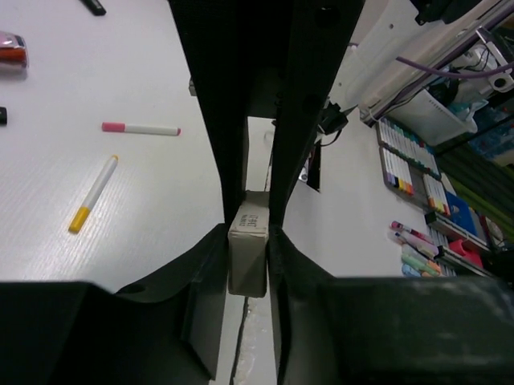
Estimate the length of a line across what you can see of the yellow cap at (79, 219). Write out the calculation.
Actual size ≈ 3.4 cm
Edges: (72, 232), (86, 207)
Size in pixels = √((86 - 72)² + (232 - 207)²) = 29 px
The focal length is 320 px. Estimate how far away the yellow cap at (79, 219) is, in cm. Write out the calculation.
Depth = focal length · actual size / size in pixels = 320 · 3.4 / 29 = 37.5 cm
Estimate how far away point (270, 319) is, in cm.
46.4
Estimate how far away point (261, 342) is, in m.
0.44
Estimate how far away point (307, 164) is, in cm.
69.3
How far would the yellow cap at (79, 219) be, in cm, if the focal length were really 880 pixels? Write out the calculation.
Depth = focal length · actual size / size in pixels = 880 · 3.4 / 29 = 103.2 cm
